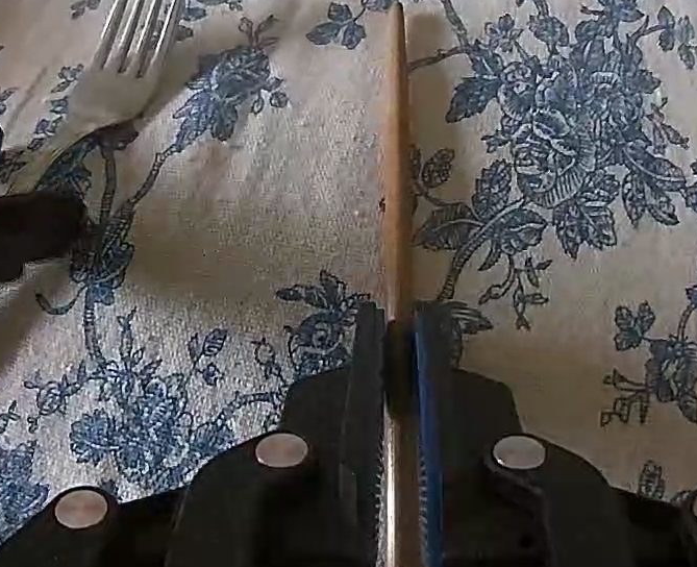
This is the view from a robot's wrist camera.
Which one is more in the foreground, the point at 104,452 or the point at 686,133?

In this photo, of the point at 104,452 and the point at 686,133, the one closer to the camera is the point at 104,452.

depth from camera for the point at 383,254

The point at 383,254 is at a depth of 14.2 cm.

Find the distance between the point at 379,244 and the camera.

The z-distance from the camera to the point at 379,244 is 14.3 cm.

